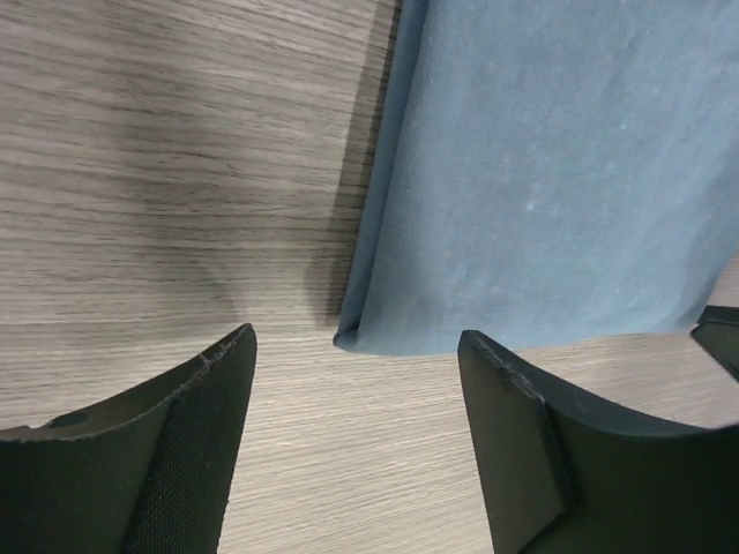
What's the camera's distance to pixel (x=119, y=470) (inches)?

2.5 inches

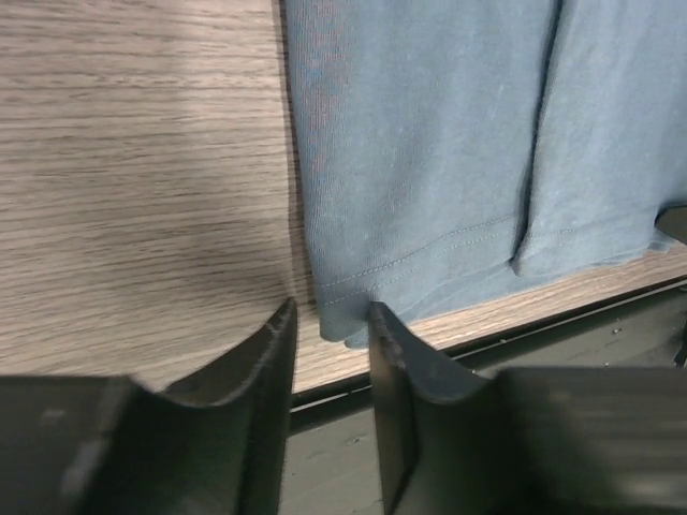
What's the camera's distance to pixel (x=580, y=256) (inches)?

8.5 inches

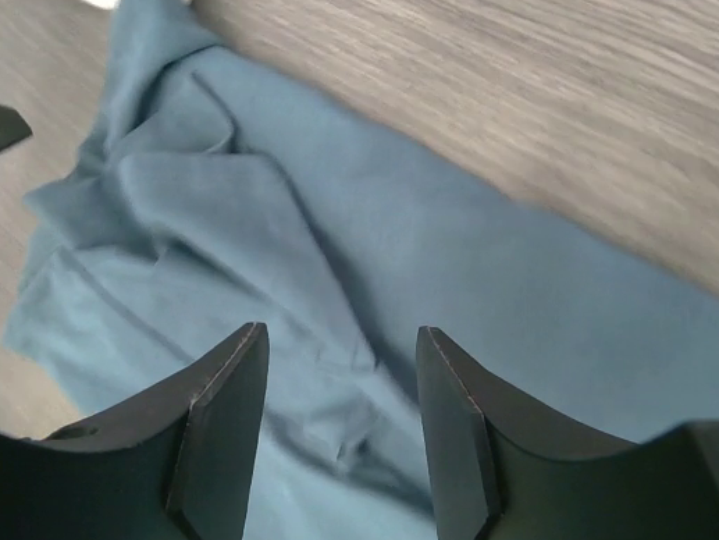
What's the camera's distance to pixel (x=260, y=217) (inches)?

9.5 inches

